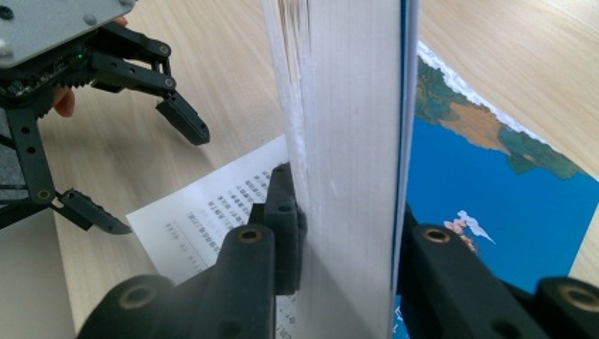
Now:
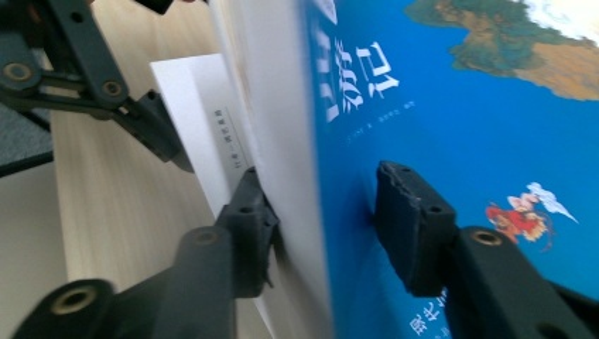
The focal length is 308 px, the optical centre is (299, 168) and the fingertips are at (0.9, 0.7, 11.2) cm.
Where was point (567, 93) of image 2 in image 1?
[476, 142]
